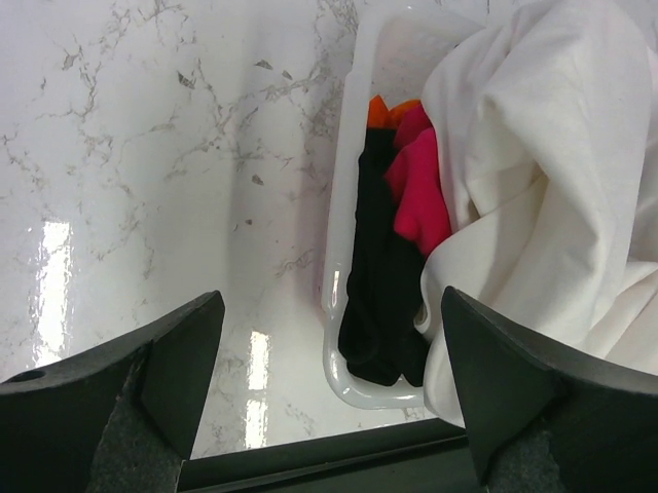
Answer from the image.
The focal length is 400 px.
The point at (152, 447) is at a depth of 0.091 m.
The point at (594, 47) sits 0.217 m from the camera.
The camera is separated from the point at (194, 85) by 0.293 m.
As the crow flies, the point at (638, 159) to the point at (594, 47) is 0.081 m.
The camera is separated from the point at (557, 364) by 0.079 m.
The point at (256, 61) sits 0.313 m from the camera.
